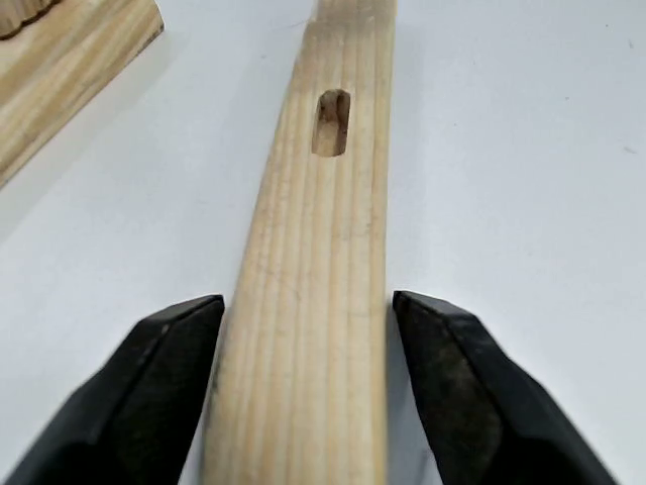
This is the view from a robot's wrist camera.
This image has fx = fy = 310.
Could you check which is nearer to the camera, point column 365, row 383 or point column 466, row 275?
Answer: point column 365, row 383
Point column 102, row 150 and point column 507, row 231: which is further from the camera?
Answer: point column 102, row 150
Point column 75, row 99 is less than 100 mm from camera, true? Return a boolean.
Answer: false
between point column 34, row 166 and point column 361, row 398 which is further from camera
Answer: point column 34, row 166
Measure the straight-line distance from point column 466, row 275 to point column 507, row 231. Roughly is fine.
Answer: about 24 mm
